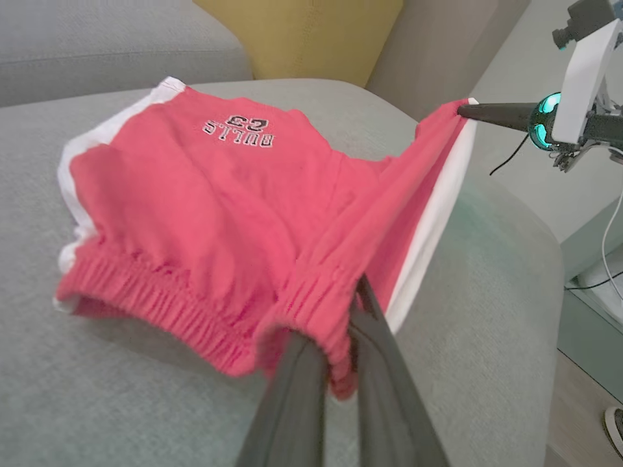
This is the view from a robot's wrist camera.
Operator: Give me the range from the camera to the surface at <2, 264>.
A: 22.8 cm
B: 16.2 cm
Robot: B
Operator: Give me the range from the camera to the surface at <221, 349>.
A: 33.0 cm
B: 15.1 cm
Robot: B
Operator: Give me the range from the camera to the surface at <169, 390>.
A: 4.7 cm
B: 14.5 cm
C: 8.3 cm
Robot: B
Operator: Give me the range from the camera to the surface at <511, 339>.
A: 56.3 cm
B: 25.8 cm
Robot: B
